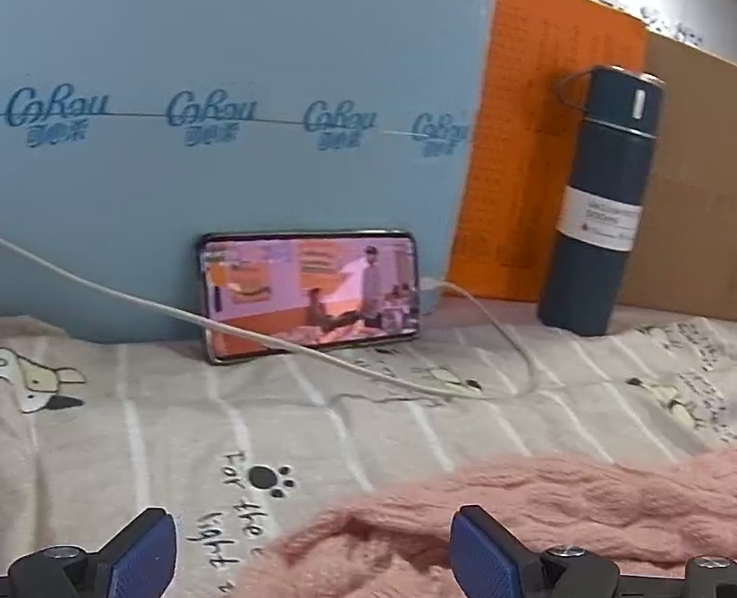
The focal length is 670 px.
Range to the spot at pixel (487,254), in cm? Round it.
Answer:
59 cm
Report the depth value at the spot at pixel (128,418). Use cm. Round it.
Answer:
27 cm
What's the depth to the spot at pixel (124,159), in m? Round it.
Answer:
0.34 m
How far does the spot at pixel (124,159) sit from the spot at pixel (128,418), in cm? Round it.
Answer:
15 cm
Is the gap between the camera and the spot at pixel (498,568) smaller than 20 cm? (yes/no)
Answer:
yes
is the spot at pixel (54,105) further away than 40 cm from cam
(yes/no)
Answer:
no
